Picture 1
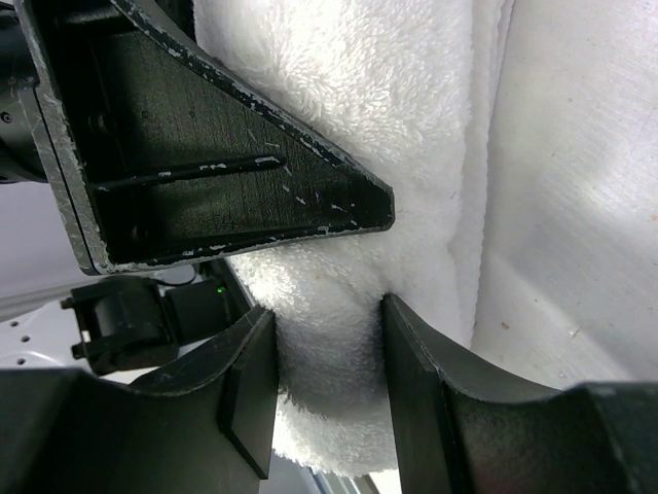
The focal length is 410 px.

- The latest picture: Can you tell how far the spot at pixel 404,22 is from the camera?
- 12.0 cm
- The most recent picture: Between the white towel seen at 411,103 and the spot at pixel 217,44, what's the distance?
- 6.2 cm
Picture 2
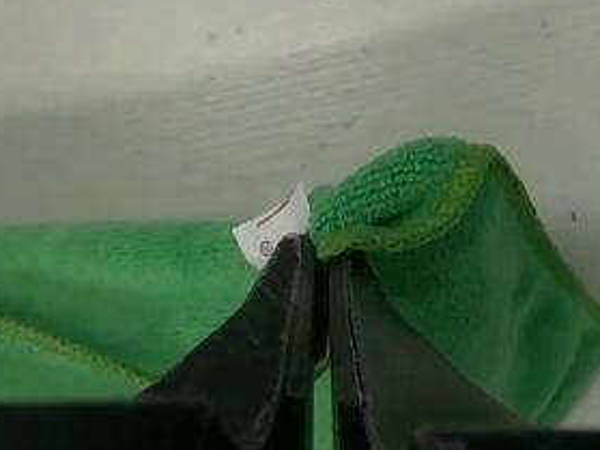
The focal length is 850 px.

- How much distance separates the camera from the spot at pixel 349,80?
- 37.3 cm
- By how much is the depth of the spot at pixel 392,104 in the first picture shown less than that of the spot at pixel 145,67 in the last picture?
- 29.9 cm
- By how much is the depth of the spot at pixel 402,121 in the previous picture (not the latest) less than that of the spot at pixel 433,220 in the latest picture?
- 2.0 cm
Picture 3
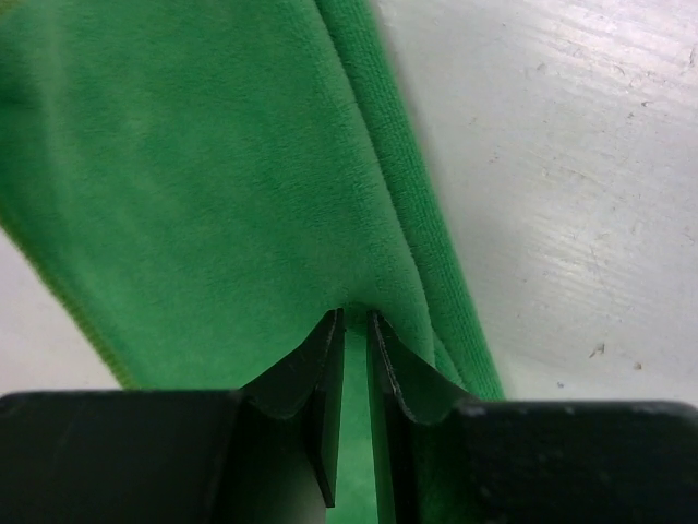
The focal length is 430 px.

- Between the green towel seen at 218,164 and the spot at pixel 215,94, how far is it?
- 2.2 cm
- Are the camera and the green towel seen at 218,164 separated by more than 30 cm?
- No
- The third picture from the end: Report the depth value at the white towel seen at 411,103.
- 12.8 cm
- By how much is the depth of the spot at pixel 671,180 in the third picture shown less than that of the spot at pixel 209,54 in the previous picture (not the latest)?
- 28.1 cm
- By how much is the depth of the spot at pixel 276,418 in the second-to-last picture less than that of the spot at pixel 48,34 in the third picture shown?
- 6.7 cm
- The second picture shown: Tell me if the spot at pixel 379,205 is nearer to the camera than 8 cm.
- No
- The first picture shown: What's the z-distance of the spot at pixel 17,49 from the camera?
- 13.1 cm
